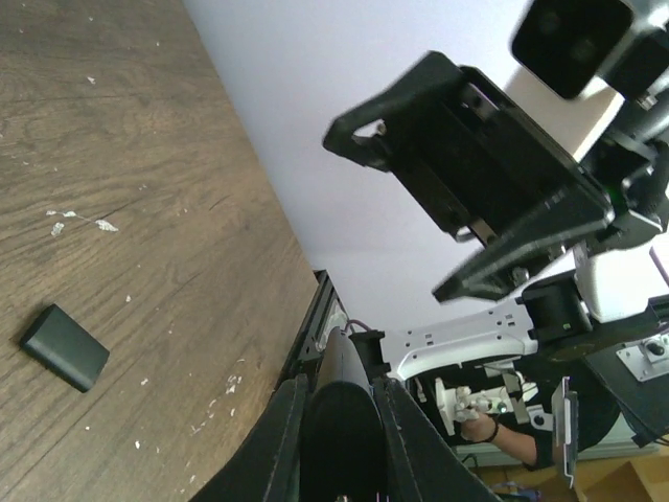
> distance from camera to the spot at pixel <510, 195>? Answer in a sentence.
Along the camera's viewing axis, the spot at pixel <510, 195> is 8.0 inches out.
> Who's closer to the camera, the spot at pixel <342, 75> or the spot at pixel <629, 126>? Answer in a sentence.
Of the spot at pixel <342, 75> and the spot at pixel <629, 126>, the lower depth value goes to the spot at pixel <629, 126>.
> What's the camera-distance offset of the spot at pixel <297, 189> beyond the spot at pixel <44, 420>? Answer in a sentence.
The difference in camera distance, the spot at pixel <297, 189> minus the spot at pixel <44, 420>, is 21.5 inches.
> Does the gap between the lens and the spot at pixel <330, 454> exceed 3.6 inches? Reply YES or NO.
NO
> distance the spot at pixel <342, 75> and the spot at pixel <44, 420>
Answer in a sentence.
Taking depth into account, the spot at pixel <342, 75> and the spot at pixel <44, 420> are 26.1 inches apart.
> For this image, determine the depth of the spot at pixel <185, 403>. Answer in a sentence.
Measured from the camera, the spot at pixel <185, 403> is 16.0 inches away.
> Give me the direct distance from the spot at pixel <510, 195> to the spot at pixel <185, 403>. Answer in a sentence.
The estimated distance from the spot at pixel <185, 403> to the spot at pixel <510, 195> is 14.2 inches.
